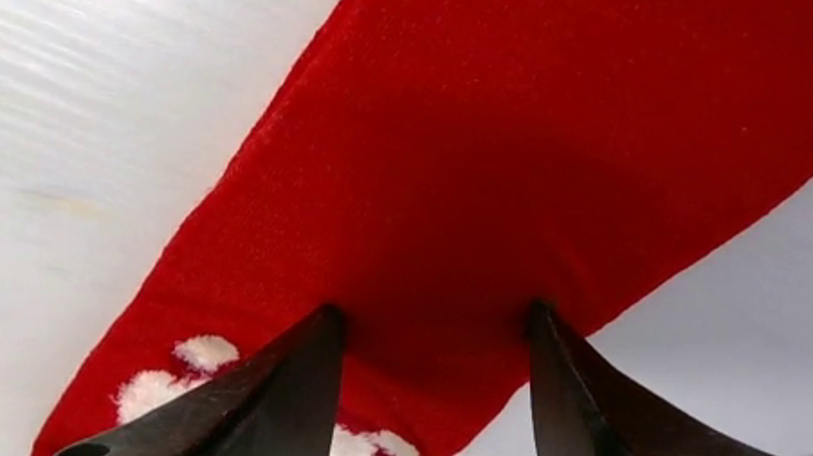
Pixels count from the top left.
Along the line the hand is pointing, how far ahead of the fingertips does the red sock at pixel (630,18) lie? 1.7cm.
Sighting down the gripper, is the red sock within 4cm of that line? No.
